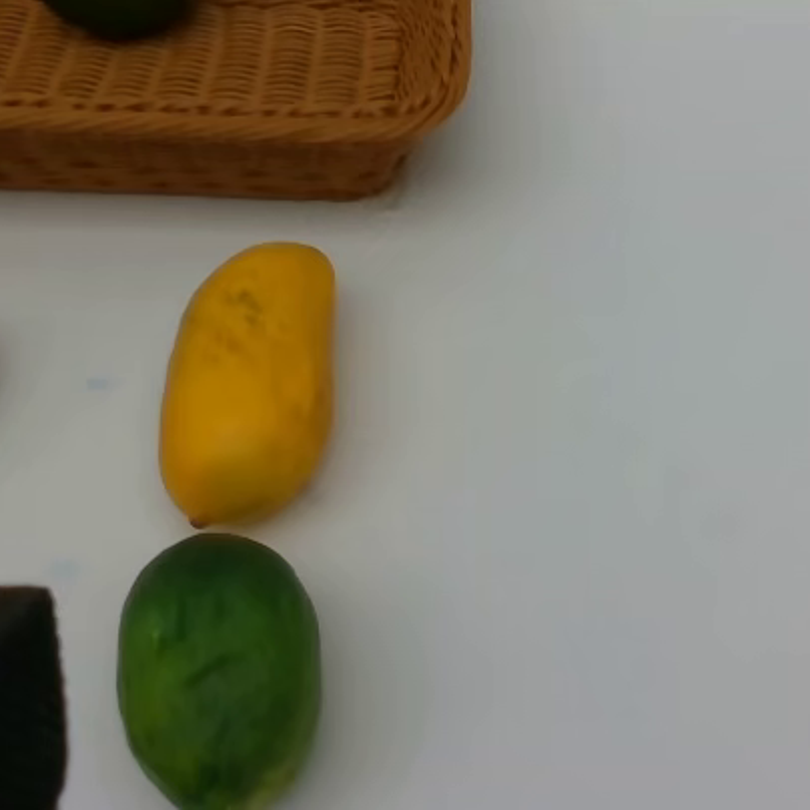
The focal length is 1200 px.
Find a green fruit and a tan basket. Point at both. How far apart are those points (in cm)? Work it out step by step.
Green fruit: pixel (219, 640), depth ≈ 32.8 cm
Tan basket: pixel (317, 57), depth ≈ 59.1 cm
Offset across the image ≈ 21.9 cm
Depth offset = 59.1 − 32.8 = 26.3 cm
Total distance = √(offset across the image² + depth offset²) = √(21.9² + 26.3²) = 34.2 cm
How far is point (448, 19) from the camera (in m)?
0.490
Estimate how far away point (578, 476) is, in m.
0.439
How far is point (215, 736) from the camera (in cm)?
31.8
